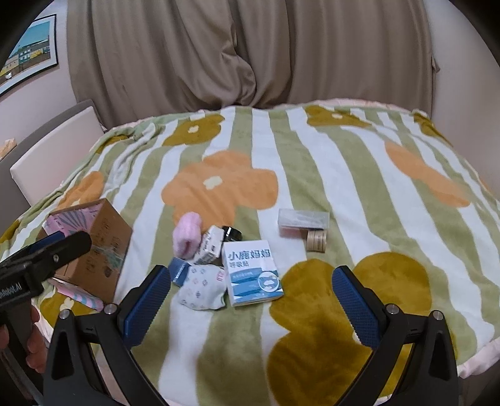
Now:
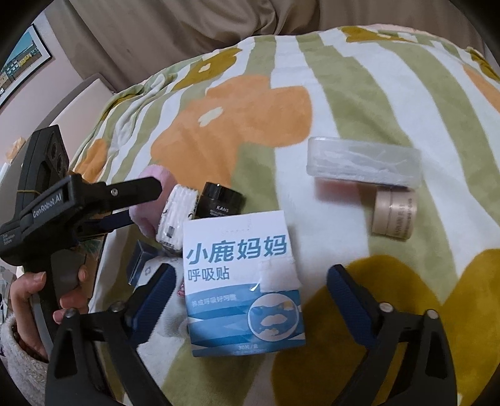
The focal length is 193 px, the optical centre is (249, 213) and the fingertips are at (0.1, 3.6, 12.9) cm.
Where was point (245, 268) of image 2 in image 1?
[254, 262]
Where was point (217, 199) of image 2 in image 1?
[230, 235]
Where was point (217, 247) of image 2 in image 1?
[241, 253]
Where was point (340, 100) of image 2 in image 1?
[294, 183]
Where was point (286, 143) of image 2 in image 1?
[263, 207]
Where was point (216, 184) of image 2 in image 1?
[230, 227]
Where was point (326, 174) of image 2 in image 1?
[284, 224]
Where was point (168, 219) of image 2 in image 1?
[211, 242]
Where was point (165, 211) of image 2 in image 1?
[209, 238]
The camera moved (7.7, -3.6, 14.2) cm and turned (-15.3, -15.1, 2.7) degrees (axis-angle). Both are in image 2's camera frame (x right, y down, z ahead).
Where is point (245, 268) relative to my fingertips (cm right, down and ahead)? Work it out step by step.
Same point in image 1: (254, 262)
Lens distortion: small
With the camera's turn undone = (254, 262) rotated by (15.3, 15.1, -2.7) degrees = (307, 209)
Shift in x = 307 − 245 = 62 px
Pixels from centre = 307 − 249 = 58 px
Depth = (focal length × move right − pixels from centre × move ahead) / shift = (193 × 7.7 − 58 × 14.2) / 62 = (1486.1 − 823.6) / 62 = 662.5 / 62 = 10.7 cm
Right of the camera ≈ -0.2 cm
Down from the camera ≈ 3.2 cm
Offset = (right, down, depth) − fingertips = (-0.2, 3.2, 10.7) − (0.1, 3.6, 12.9) = (-0.3, -0.4, -2.2) cm
Between the fingers? maybe
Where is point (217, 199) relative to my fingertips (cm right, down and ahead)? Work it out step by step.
Same point in image 1: (230, 235)
Lens distortion: small
With the camera's turn undone = (230, 235) rotated by (15.3, 15.1, -2.7) degrees = (281, 182)
Shift in x = 281 − 217 = 64 px
Pixels from centre = 281 − 249 = 32 px
Depth = (focal length × move right − pixels from centre × move ahead) / shift = (193 × 7.7 − 32 × 14.2) / 64 = (1486.1 − 454.4) / 64 = 1031.7 / 64 = 16.1 cm
Right of the camera = (x − centre x) × depth / focal length = (217 − 249) × 16.1 / 193 = -2.7 cm
Down from the camera = (y − centre y) × depth / focal length = (199 − 213) × 16.1 / 193 = -1.2 cm
Offset = (right, down, depth) − fingertips = (-2.7, -1.2, 16.1) − (0.1, 3.6, 12.9) = (-2.8, -4.8, 3.2) cm
Between the fingers? no
